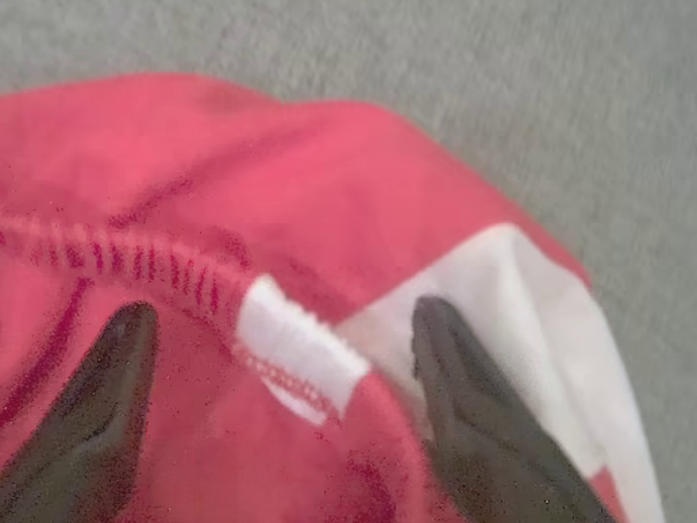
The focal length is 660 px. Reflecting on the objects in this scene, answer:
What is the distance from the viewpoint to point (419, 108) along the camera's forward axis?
15.2 centimetres

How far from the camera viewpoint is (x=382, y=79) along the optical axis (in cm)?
14.8

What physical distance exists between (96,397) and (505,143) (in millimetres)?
117

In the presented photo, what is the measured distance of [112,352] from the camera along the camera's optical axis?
8.7 cm

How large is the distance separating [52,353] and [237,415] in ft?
0.106

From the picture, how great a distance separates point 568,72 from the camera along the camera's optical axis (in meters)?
0.175

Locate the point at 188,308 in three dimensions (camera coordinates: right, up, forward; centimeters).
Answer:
(-2.6, -0.8, 10.7)

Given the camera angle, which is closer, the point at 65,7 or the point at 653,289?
the point at 65,7

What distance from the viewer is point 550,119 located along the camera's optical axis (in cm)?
17.2

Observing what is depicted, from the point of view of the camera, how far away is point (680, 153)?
7.83 inches

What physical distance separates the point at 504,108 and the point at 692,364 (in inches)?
3.90

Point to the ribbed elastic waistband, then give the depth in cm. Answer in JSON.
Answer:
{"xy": [65, 246], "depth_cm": 9.8}

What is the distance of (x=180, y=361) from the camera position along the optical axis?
0.109m

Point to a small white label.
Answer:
(293, 361)

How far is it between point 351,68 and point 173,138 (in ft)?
0.171

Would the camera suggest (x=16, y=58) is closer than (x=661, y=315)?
Yes

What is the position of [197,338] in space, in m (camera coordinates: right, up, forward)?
(-0.026, -0.013, 0.110)

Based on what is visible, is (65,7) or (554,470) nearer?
(554,470)

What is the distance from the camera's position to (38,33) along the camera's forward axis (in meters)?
0.116
